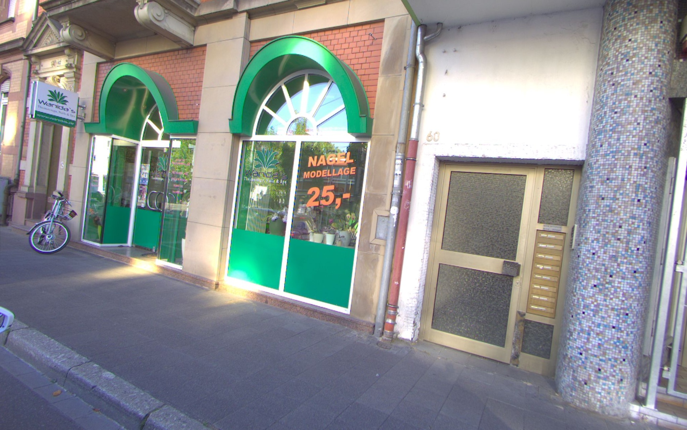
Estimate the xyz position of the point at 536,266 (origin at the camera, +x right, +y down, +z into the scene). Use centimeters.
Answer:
(213, 45, 393)

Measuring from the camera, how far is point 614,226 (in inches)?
121

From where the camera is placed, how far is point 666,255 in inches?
127

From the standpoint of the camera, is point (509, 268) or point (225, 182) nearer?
point (509, 268)

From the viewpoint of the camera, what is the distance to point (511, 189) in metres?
4.07

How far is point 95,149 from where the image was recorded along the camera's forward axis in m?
7.69

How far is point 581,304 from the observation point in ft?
10.8

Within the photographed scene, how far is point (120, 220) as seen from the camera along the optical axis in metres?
7.59

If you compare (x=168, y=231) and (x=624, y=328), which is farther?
(x=168, y=231)

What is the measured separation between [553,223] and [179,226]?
5862 mm

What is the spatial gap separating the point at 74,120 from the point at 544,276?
9.14m

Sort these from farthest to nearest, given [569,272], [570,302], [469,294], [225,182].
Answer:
[225,182]
[469,294]
[569,272]
[570,302]

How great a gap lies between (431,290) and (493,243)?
0.93 metres

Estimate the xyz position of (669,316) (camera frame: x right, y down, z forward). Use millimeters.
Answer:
(2721, 737, 2961)

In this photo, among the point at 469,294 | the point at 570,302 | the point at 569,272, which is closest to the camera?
the point at 570,302

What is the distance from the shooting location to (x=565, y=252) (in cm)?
377

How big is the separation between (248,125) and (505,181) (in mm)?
3763

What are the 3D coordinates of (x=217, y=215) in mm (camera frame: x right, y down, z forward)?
(-2053, -148, 5661)

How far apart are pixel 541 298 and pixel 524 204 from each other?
101 cm

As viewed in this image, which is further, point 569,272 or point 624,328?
point 569,272

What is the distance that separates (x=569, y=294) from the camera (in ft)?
12.2

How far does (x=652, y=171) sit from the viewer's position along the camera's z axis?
295 centimetres

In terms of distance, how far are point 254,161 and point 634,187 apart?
4.90 meters
